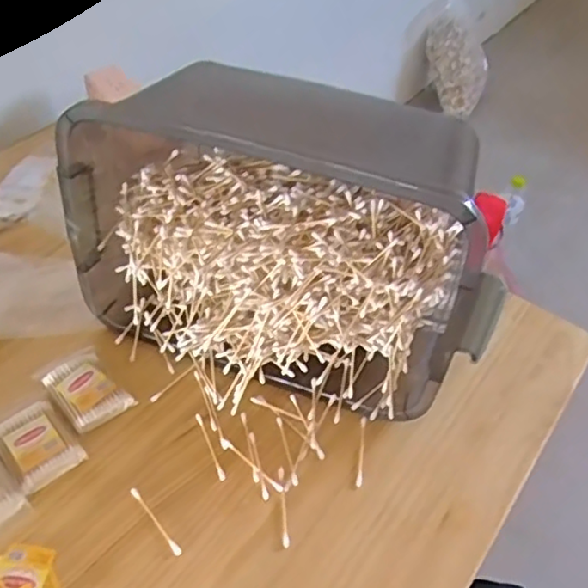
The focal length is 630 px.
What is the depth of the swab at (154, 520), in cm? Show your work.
Edge pixels: (131, 487), (180, 555)
Real size ≈ 6.9 cm
Size in the image = √((180 - 131)² + (555 - 487)²) = 84 px
Distance = focal length × real size / size in the image = 630 × 6.9 / 84 = 51.8 cm
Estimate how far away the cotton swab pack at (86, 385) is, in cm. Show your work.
Edge pixels: (63, 360), (109, 420)
Real size ≈ 7.2 cm
Size in the image = √((109 - 63)² + (420 - 360)²) = 76 px
Distance = focal length × real size / size in the image = 630 × 7.2 / 76 = 59.7 cm
